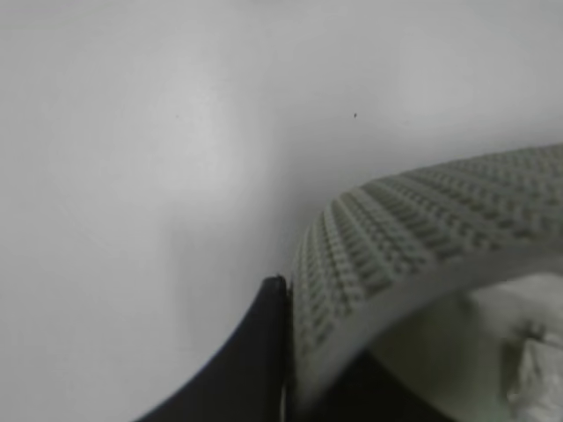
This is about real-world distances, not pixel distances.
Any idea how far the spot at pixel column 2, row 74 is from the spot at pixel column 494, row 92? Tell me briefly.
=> Best guess: 235 millimetres.
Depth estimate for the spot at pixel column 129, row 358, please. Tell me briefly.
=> It's roughly 224 millimetres from the lens.
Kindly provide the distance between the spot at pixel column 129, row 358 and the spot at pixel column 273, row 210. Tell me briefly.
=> My estimate is 106 millimetres.
